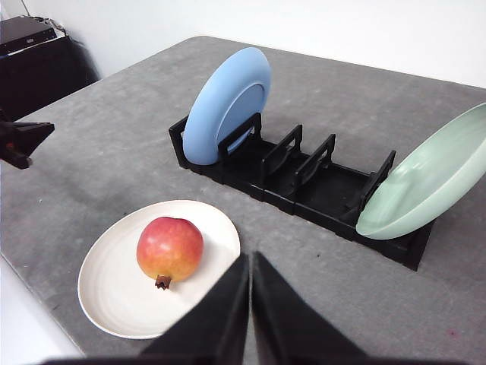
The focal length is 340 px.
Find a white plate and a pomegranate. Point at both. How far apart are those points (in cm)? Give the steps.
White plate: at (120, 299), depth ≈ 41.1 cm
Pomegranate: at (169, 247), depth ≈ 39.0 cm
Gap in the image plane ≈ 9.1 cm
Depth gap = 41.1 − 39.0 = 2.1 cm
Straight-line distance = √(gap in the image plane² + depth gap²) = √(9.1² + 2.1²) = 9.3 cm
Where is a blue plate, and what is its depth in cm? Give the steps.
Location: (233, 94)
Opposite edges: (184, 152), (266, 59)
Size in the image = √((266 − 184)² + (152 − 59)²) = 124 px
True size ≈ 18.1 cm
Distance from the camera = focal length × true size / size in the image = 340 × 18.1 / 124 = 49.6 cm
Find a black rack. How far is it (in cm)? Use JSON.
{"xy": [316, 189], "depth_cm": 51.3}
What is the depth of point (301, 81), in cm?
78.9
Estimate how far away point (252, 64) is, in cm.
47.5
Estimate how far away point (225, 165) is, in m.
0.541
